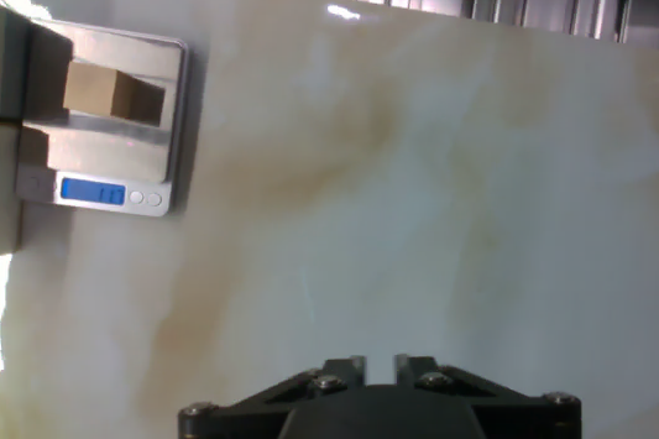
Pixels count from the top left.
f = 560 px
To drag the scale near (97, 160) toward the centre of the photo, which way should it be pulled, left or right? right
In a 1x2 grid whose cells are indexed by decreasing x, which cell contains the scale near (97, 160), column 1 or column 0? column 1
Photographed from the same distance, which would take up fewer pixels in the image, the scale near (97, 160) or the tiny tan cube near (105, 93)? the tiny tan cube
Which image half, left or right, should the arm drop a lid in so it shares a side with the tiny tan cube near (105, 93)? left
